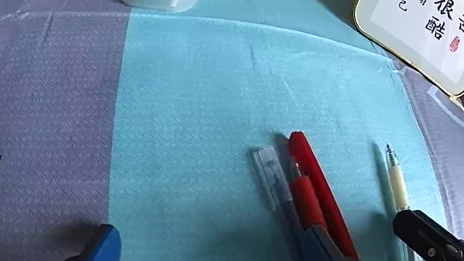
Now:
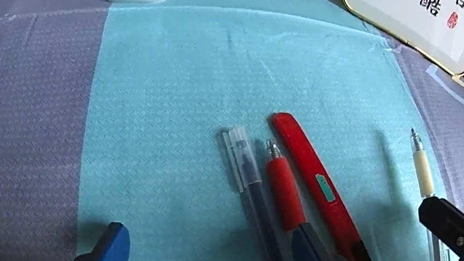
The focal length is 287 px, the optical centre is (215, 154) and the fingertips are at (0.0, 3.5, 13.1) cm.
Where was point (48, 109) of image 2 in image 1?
[70, 118]
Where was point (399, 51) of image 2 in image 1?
[403, 73]
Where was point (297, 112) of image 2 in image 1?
[317, 132]
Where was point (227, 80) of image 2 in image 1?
[252, 97]
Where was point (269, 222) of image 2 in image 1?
[299, 240]
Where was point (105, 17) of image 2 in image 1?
[127, 22]
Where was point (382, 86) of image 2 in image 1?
[389, 107]
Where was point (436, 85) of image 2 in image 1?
[436, 106]
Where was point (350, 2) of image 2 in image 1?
[361, 23]
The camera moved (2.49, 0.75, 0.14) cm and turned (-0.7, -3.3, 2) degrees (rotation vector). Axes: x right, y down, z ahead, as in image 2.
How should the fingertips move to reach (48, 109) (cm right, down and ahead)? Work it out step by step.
In image 1: (70, 118)
Lens distortion: too large to triangulate
Depth by eye ≈ 14.1 cm
Right of the camera ≈ -9.5 cm
Down from the camera ≈ -2.5 cm
From the fingertips = (right, down, depth) − fingertips = (-9.5, -2.5, 14.1) − (0.0, 3.5, 13.1) = (-9.5, -6.0, 1.0) cm
Between the fingers? no
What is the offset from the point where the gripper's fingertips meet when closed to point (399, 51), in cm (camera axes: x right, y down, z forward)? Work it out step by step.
In image 1: (403, 73)
Lens distortion: too large to triangulate
Depth by eye ≈ 22.8 cm
Right of the camera ≈ 18.2 cm
Down from the camera ≈ -10.1 cm
From the fingertips = (right, down, depth) − fingertips = (18.2, -10.1, 22.8) − (0.0, 3.5, 13.1) = (18.2, -13.6, 9.7) cm
Between the fingers? no
